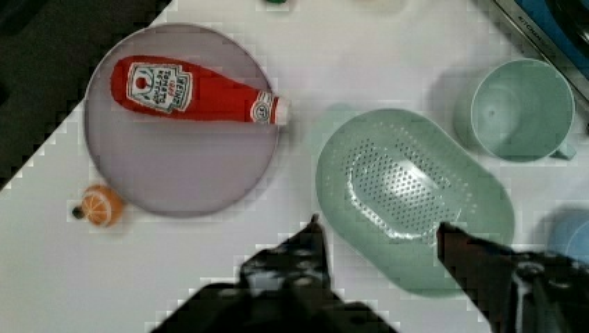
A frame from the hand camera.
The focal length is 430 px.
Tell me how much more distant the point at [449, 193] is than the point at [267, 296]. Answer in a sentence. The front-to-back separation from the point at [267, 296] back to the point at [449, 193] is 430 millimeters.
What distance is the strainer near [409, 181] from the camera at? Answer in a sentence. The range from the camera to the strainer near [409, 181] is 544 millimeters.
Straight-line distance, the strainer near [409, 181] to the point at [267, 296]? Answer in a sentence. The distance from the strainer near [409, 181] to the point at [267, 296] is 458 millimeters.
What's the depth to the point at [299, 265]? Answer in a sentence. The point at [299, 265] lies at roughly 122 millimeters from the camera.
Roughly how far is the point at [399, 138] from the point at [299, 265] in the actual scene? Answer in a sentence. The straight-line distance between the point at [399, 138] and the point at [299, 265] is 440 millimeters.
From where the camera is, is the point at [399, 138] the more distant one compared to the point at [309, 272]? yes
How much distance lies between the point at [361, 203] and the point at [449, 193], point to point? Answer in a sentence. The direct distance between the point at [361, 203] and the point at [449, 193] works out to 110 millimeters.
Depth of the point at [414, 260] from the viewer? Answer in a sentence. From the viewpoint of this photo, the point at [414, 260] is 535 millimeters away.
